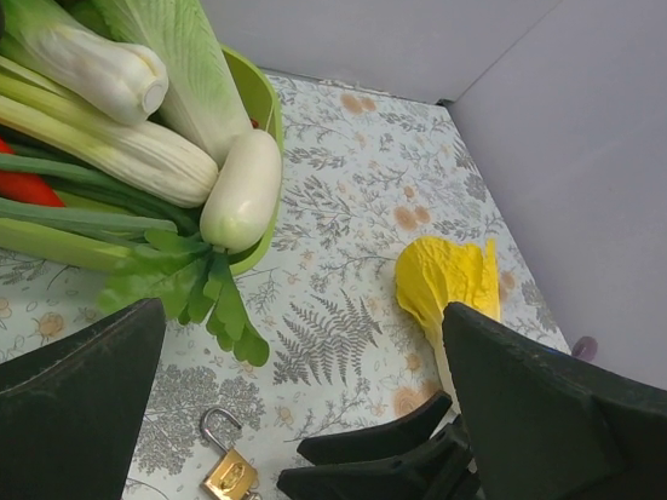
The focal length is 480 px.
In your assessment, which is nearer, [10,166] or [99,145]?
[10,166]

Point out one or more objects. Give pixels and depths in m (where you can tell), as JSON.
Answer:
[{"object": "green bowl", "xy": [246, 81]}, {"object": "yellow cabbage", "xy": [449, 281], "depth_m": 0.527}, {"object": "small padlock", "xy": [229, 476], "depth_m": 0.368}]

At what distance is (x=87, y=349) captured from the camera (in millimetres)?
97

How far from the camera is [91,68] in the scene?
33.7 cm

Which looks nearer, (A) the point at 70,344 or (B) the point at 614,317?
(A) the point at 70,344

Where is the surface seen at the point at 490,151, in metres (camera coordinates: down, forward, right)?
(-0.177, 0.873, 0.283)

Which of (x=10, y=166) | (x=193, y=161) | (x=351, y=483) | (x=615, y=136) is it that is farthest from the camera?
(x=615, y=136)

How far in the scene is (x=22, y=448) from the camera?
0.073m

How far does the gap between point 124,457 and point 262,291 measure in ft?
1.194

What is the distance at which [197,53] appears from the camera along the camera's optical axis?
387 millimetres

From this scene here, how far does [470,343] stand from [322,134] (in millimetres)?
560

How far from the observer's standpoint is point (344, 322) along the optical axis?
520 millimetres

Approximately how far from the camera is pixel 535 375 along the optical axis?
92 millimetres

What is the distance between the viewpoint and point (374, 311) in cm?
55.3

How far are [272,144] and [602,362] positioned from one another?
0.628 m

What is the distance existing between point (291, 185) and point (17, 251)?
30.4cm

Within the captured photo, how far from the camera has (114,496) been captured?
0.360 feet

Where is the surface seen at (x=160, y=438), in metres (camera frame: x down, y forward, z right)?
(0.147, 0.360, -0.135)
